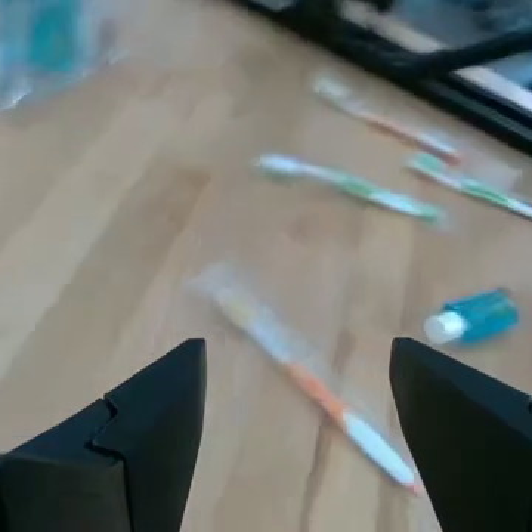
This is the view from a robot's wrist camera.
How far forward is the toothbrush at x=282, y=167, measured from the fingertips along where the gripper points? About 34cm.
